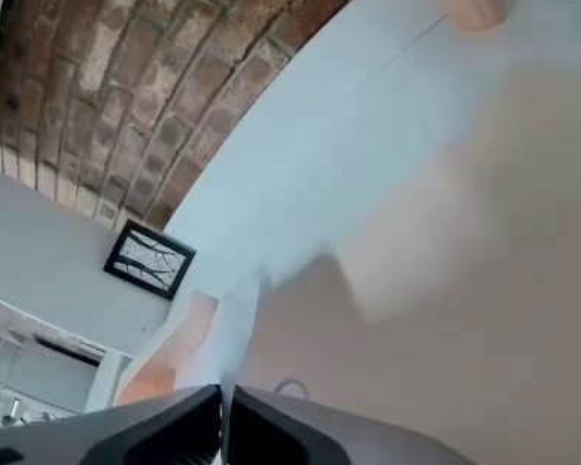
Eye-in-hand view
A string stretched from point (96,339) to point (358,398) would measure 39.0 cm.
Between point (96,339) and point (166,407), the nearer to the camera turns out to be point (166,407).
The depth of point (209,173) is 33.4 cm.
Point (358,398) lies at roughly 9.3 cm from the camera.
